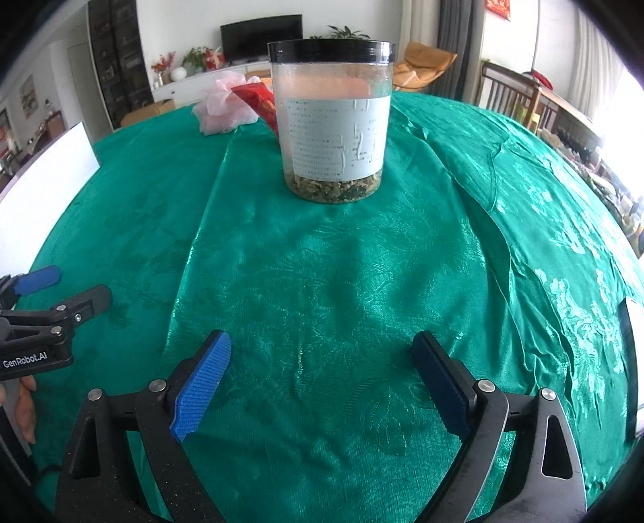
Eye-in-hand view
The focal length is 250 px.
The camera sees the point at (460,287) at a depth of 13.1 centimetres.
The camera is separated from the point at (413,159) by 22.0 centimetres.
Comparing the point at (326,318) and the point at (477,101), the more distant object is the point at (477,101).
The point at (223,468) sits 7.7 centimetres from the camera.
The depth of the point at (451,429) is 6.4 centimetres.
The point at (530,276) has a depth from the camera of 13.3 centimetres.
The point at (530,276) and the point at (451,429) sit about 13.8 centimetres from each other.
The point at (477,101) and the point at (413,159) are 242.0 centimetres apart.
